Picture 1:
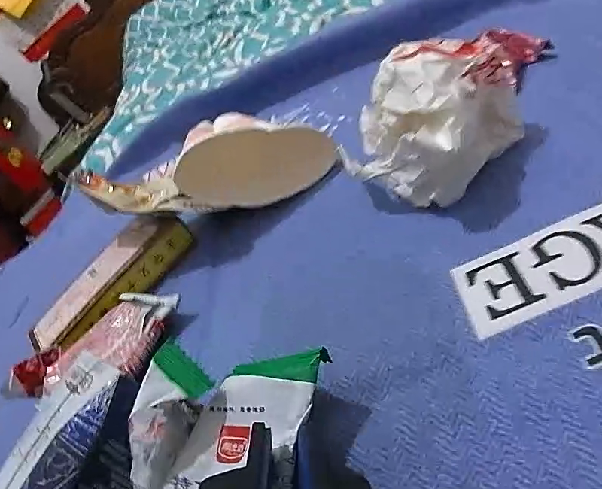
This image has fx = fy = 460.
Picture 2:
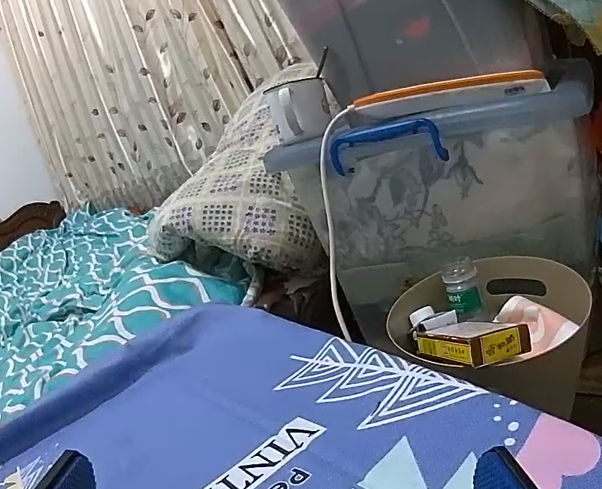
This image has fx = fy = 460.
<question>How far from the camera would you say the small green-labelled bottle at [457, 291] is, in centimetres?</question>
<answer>51.6 centimetres.</answer>
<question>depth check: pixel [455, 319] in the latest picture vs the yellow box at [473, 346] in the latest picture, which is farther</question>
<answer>Pixel [455, 319] in the latest picture.</answer>
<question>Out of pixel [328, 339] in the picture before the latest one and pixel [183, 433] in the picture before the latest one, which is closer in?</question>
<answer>Pixel [183, 433] in the picture before the latest one.</answer>
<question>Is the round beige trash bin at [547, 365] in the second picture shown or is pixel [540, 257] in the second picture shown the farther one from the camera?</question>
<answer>Pixel [540, 257] in the second picture shown.</answer>
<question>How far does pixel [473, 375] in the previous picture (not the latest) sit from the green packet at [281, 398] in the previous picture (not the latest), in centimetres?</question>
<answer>5.8 centimetres.</answer>
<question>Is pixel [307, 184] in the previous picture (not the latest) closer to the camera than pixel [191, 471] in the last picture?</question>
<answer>Yes.</answer>
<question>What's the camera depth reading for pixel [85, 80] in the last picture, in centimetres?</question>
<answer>199.4 centimetres.</answer>
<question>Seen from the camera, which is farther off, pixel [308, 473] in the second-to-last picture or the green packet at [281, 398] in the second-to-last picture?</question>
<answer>The green packet at [281, 398] in the second-to-last picture.</answer>
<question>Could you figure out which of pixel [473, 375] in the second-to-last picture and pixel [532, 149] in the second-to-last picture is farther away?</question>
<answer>Pixel [532, 149] in the second-to-last picture.</answer>
